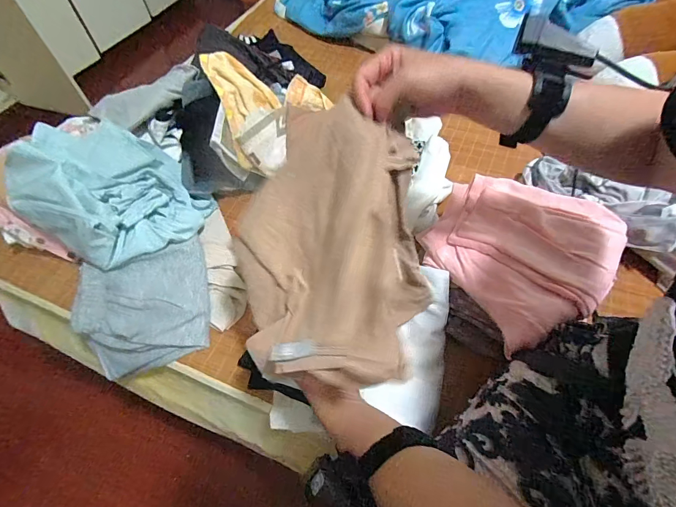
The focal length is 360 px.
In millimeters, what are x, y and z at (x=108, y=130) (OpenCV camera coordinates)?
(-400, -214, 639)

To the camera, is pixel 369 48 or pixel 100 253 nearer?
pixel 100 253

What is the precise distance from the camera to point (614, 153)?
0.354m

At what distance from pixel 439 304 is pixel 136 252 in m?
0.495

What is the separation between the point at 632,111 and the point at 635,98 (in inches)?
0.58

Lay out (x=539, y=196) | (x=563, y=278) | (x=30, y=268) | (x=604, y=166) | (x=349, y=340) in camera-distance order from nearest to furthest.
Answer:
(x=349, y=340), (x=604, y=166), (x=563, y=278), (x=539, y=196), (x=30, y=268)

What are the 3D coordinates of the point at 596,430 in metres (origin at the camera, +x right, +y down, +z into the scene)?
(0.225, 0.154, 0.304)

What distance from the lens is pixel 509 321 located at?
45.1 cm

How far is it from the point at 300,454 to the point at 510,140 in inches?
21.00

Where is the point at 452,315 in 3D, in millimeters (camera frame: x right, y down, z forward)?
(176, 95, 544)

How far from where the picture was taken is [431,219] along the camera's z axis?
654 millimetres

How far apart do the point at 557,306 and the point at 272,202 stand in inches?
14.70

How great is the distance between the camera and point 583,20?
88.6cm

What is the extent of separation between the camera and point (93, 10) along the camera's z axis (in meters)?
1.652

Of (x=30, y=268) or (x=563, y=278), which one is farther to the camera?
(x=30, y=268)

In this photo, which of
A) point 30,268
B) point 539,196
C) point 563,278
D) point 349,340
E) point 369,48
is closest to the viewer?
point 349,340

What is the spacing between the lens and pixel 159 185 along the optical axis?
2.146ft

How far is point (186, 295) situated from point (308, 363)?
335mm

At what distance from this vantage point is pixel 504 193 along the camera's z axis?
539 mm

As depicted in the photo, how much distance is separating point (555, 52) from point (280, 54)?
747mm

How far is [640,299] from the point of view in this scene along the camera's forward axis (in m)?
0.566

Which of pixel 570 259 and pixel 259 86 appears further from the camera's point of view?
pixel 259 86

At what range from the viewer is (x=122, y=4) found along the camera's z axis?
1.793m
